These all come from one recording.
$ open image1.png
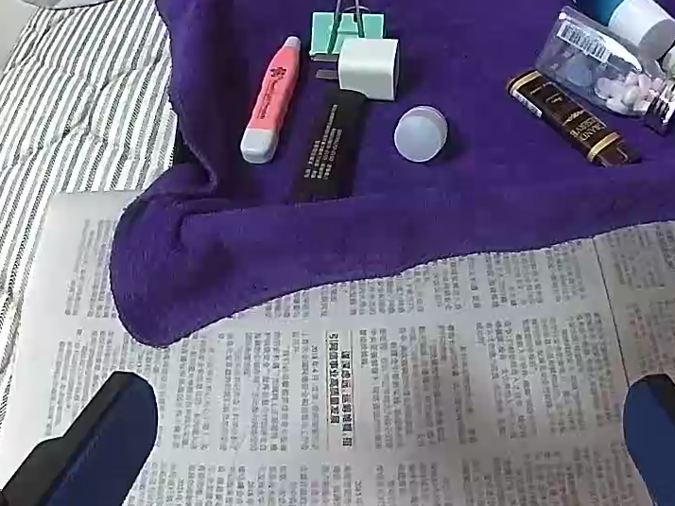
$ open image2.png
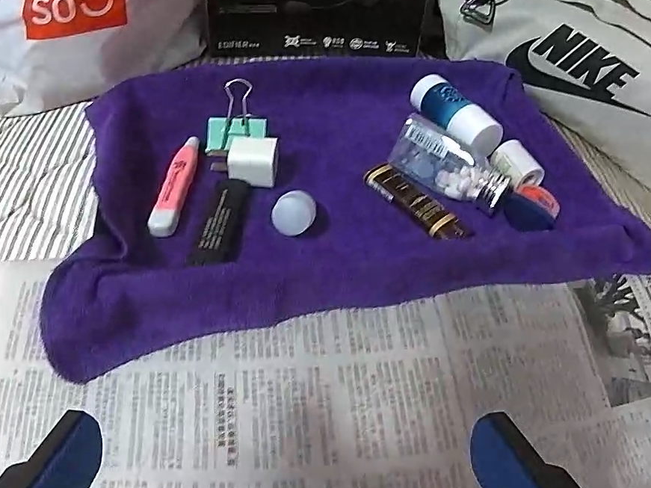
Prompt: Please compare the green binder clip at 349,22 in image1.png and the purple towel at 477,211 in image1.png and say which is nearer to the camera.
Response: purple towel

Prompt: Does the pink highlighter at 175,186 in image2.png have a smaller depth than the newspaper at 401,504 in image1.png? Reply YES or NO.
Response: NO.

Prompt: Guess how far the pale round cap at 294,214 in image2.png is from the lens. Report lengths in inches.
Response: 10.2

